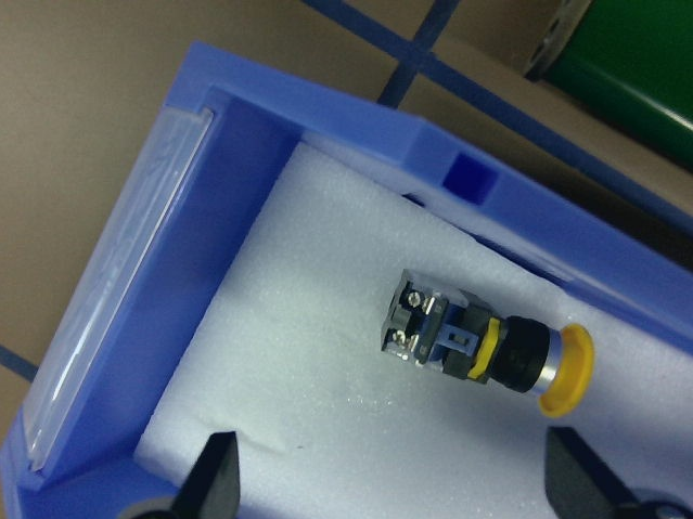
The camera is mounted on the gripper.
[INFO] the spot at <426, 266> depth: 22 cm
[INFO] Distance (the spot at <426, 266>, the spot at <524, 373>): 6 cm
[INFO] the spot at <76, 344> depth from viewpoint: 20 cm
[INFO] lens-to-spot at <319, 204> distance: 22 cm
